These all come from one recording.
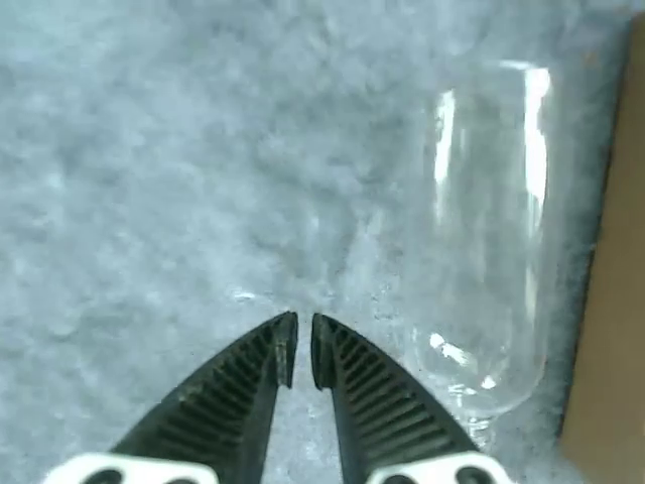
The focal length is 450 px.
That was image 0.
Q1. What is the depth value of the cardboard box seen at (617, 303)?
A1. 14.6 cm

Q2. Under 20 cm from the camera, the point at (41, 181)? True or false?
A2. true

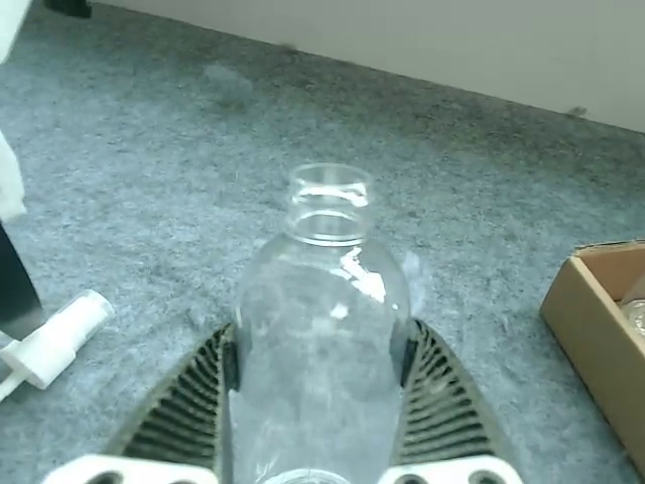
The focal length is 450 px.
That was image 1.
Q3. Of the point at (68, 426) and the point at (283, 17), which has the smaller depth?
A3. the point at (68, 426)

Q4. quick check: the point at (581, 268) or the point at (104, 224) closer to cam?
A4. the point at (581, 268)

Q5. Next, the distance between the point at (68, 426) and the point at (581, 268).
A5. 22.2 cm

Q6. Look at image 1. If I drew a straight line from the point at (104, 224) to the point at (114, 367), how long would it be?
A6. 9.7 cm

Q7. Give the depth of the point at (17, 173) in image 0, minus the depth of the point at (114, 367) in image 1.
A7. -6.6 cm

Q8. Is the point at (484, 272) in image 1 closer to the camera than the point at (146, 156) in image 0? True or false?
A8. false

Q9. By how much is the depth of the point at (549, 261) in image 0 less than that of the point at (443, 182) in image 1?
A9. 15.1 cm

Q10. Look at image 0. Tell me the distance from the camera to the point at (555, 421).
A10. 16.9 cm

